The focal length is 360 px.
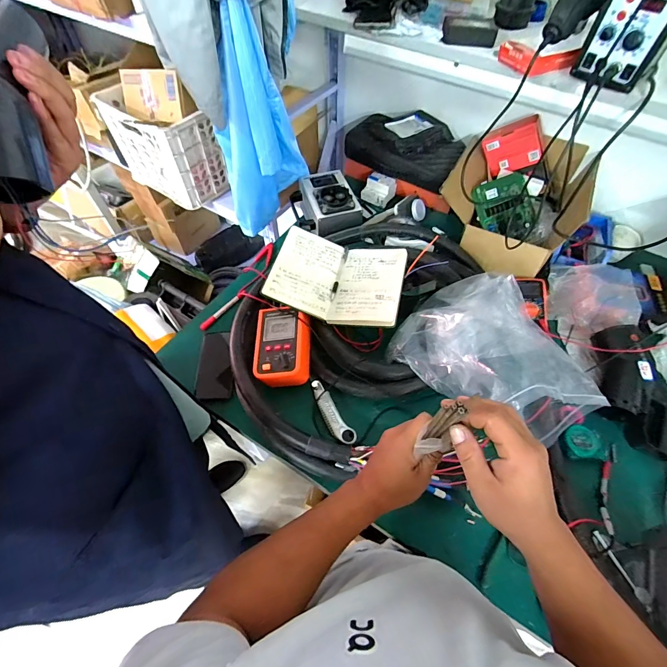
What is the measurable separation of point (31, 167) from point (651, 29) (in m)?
0.790

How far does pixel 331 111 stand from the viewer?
116.3 centimetres

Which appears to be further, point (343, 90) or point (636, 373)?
point (343, 90)

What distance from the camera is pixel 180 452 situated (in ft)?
1.628

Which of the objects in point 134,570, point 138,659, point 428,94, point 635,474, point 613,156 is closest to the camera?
point 138,659

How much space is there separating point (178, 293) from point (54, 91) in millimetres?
1010

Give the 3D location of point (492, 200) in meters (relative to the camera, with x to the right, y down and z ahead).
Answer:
(0.409, -0.341, 0.909)

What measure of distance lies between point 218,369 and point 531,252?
2.617ft

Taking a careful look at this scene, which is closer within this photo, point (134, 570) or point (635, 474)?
point (134, 570)

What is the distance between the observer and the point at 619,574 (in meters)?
0.516

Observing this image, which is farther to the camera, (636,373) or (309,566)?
(636,373)

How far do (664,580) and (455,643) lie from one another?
44.5 cm

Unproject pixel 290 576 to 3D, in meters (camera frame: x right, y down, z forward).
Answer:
(-0.041, 0.234, 0.344)

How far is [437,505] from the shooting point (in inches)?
23.78

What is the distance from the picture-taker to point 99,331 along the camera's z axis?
15.18 inches

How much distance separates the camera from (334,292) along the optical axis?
0.777m

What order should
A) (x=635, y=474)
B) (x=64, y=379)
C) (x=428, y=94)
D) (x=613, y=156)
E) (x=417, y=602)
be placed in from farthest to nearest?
(x=428, y=94) → (x=613, y=156) → (x=635, y=474) → (x=64, y=379) → (x=417, y=602)

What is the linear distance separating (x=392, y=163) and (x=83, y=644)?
2.112m

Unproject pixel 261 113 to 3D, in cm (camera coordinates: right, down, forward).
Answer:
(-14.6, -45.1, 73.0)

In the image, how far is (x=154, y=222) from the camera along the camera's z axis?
1.796 meters

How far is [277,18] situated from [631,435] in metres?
1.022

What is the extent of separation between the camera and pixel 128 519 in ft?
1.455

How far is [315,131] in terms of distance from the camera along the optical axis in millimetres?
1205
